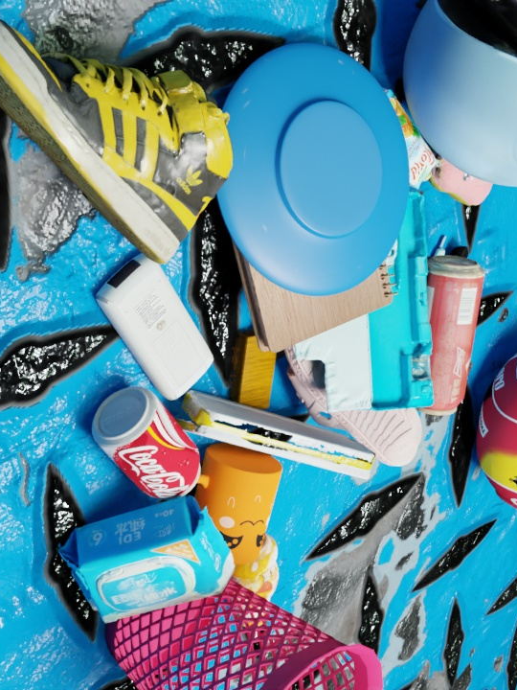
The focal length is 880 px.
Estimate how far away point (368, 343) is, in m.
0.864
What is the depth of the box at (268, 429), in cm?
85.6
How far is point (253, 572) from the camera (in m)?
0.912
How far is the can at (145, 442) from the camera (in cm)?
77.9
